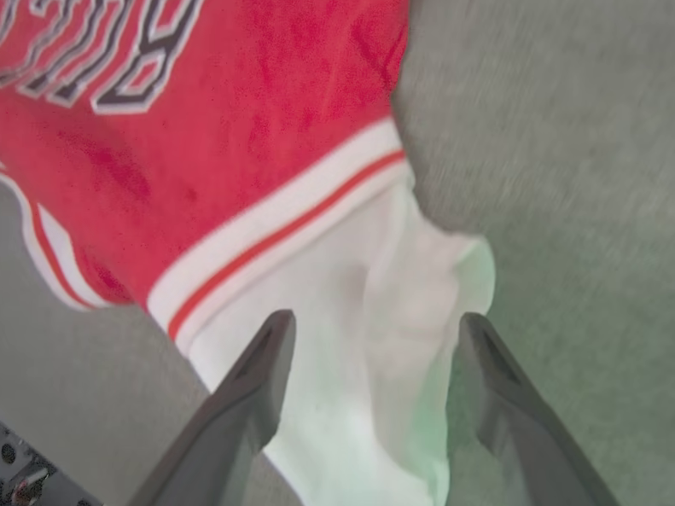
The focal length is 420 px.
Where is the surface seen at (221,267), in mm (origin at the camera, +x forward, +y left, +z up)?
(140, 37, -5)

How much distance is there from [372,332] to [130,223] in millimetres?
93

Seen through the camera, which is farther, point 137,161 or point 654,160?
point 137,161

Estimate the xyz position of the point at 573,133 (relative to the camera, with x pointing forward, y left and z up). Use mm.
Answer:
(126, -74, 37)

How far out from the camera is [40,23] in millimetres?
193

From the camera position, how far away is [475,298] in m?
0.129

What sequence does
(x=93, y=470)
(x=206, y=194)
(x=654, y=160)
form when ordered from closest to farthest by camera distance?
1. (x=654, y=160)
2. (x=206, y=194)
3. (x=93, y=470)

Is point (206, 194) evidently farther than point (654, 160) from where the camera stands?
Yes

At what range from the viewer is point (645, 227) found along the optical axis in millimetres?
120

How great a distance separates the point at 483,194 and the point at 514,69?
42mm

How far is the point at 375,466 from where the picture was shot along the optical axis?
0.134 metres

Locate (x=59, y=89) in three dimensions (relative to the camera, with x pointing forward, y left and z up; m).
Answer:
(0.183, 0.117, 0.069)

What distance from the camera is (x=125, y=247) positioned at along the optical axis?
0.152 metres

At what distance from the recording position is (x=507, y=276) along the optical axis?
0.131m

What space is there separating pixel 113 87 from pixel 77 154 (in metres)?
0.033

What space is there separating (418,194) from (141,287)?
0.099 meters

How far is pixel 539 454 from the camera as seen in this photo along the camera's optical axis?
0.215ft

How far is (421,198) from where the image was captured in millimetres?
140

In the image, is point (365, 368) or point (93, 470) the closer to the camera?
point (365, 368)

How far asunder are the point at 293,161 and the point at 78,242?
3.34 inches

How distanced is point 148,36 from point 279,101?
0.222 ft

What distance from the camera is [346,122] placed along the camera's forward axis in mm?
137

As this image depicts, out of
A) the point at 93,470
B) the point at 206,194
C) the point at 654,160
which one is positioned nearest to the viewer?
the point at 654,160
